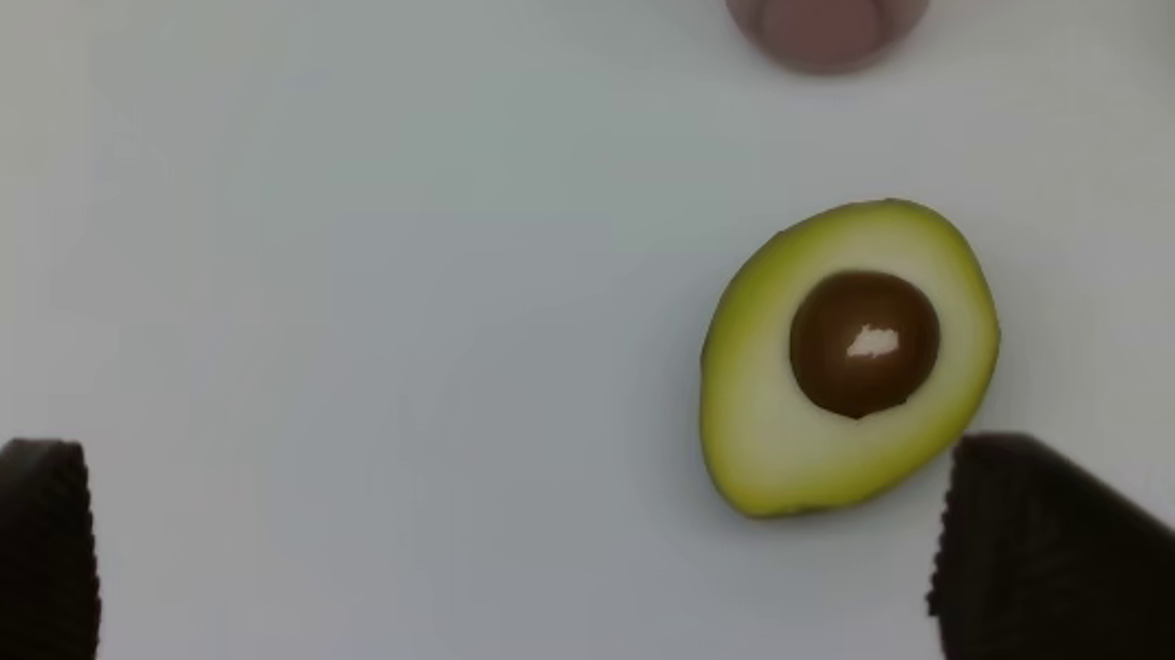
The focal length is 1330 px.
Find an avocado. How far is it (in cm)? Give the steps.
Pixel: (850, 355)
Edges: (702, 379), (997, 330)
Size in pixels = √((997 - 702)² + (379 - 330)²) = 299 px
Real size ≈ 6.5 cm
Distance = focal length · real size / size in pixels = 1330 · 6.5 / 299 = 28.9 cm
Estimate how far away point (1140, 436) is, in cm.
31.7
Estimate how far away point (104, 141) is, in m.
0.400
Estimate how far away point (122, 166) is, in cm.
39.4
